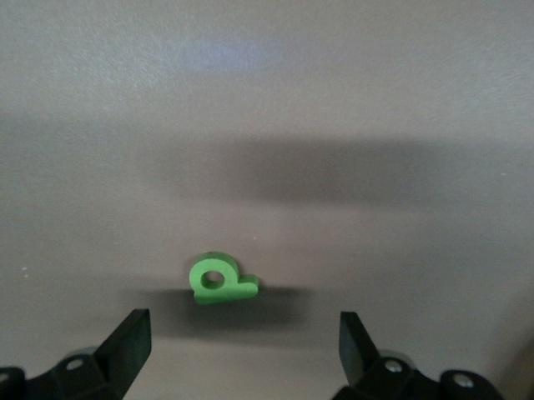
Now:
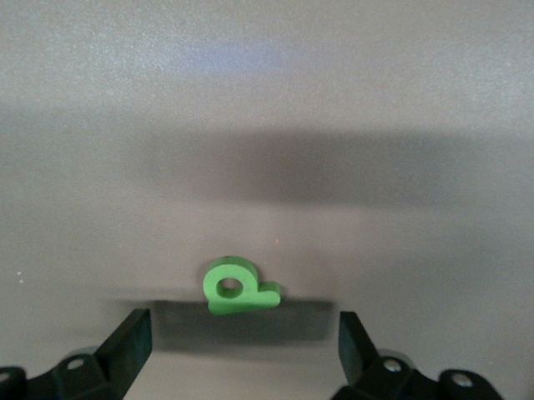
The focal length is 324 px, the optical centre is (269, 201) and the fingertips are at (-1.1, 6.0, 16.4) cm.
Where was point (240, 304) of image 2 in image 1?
[222, 294]
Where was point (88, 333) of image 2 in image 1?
[88, 322]
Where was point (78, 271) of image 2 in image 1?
[77, 266]
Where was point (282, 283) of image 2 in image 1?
[260, 276]
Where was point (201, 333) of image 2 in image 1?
[188, 321]
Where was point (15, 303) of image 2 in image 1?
[20, 296]
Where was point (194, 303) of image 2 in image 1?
[181, 293]
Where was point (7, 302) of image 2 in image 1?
[13, 295]
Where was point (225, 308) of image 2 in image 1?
[209, 298]
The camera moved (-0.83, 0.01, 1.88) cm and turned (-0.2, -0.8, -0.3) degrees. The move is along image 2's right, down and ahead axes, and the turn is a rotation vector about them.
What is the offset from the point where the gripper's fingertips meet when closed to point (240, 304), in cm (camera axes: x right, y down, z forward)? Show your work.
In image 1: (222, 294)
Lens distortion: small
Without the rotation = (222, 294) rotated by (0.2, 0.8, 0.3) degrees = (226, 292)
Parallax in x = 226 − 240 = -14 px
Pixels from centre = 226 − 269 = -43 px
Depth = (focal length × move right − pixels from centre × move ahead) ÷ parallax = (324 × (-0.83) − (-43) × 1.88) ÷ (-14) = (-268.92 − (-80.84)) ÷ (-14) = -188.08 ÷ (-14) = 13.4 cm
Right of the camera = (x − centre x) × depth ÷ focal length = (240 − 269) × 13.4 ÷ 324 = -1.2 cm
Down from the camera = (y − centre y) × depth ÷ focal length = (304 − 201) × 13.4 ÷ 324 = 4.3 cm
Offset = (right, down, depth) − fingertips = (-1.2, 4.3, 13.4) − (-1.1, 6.0, 16.4) = (-0.1, -1.7, -3.0) cm
Between the fingers? no
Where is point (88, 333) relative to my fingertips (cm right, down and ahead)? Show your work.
In image 1: (88, 322)
Lens distortion: small
Without the rotation = (88, 322) rotated by (0.2, 0.8, 0.3) degrees = (93, 319)
Parallax in y = 319 − 333 = -14 px
Pixels from centre = 319 − 201 = 118 px
Depth = (focal length × move down − pixels from centre × move ahead) ÷ parallax = (324 × 0.01 − 118 × 1.88) ÷ (-14) = (3.24 − 221.84) ÷ (-14) = -218.6 ÷ (-14) = 15.6 cm
Right of the camera ≈ -8.8 cm
Down from the camera ≈ 6.5 cm
Offset = (right, down, depth) − fingertips = (-8.8, 6.5, 15.6) − (-1.1, 6.0, 16.4) = (-7.7, 0.5, -0.8) cm
Between the fingers? no
